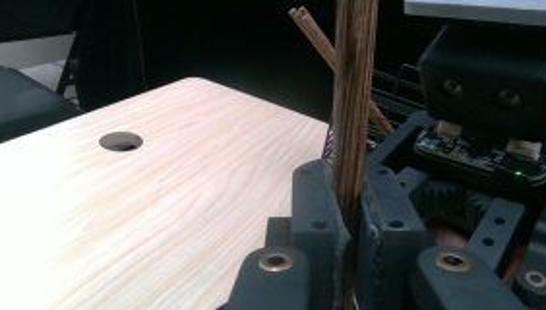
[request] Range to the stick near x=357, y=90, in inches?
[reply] Around 3.3 inches.
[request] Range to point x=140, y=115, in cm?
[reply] About 59.2 centimetres.
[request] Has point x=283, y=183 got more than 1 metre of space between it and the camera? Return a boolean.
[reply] false
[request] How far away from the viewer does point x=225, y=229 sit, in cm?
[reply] About 41.1 centimetres from the camera.
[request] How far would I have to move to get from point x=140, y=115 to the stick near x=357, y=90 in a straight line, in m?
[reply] It comes to 0.547 metres.
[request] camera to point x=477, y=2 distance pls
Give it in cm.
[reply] Depth: 13.9 centimetres.
